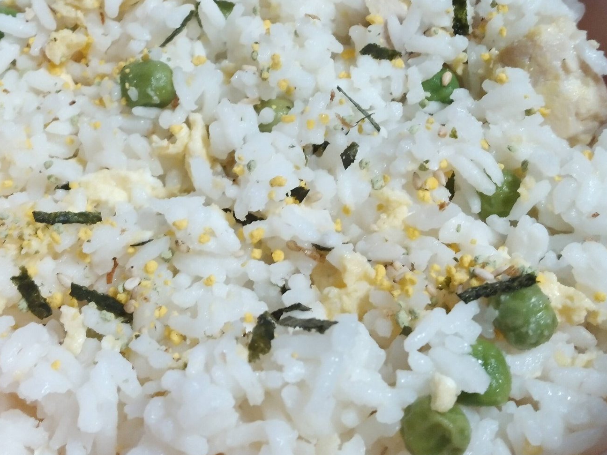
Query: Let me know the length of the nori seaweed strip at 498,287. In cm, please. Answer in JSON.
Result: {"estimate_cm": 1.1}
